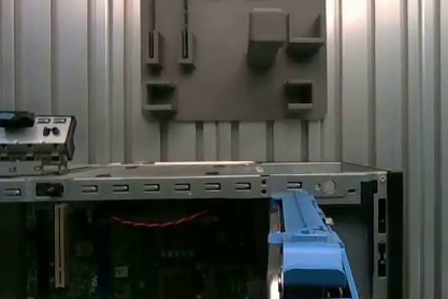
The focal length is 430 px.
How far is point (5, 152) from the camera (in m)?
0.34
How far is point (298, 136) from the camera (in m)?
0.49
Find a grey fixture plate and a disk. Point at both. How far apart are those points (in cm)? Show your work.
Grey fixture plate: pixel (233, 23), depth ≈ 47.4 cm
Disk: pixel (308, 286), depth ≈ 11.5 cm
Difference in the image plane ≈ 18.0 cm
Depth difference = 47.4 - 11.5 = 35.9 cm
Total distance = √(difference in the image plane² + depth difference²) = √(18.0² + 35.9²) = 40.2 cm
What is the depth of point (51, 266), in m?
0.44
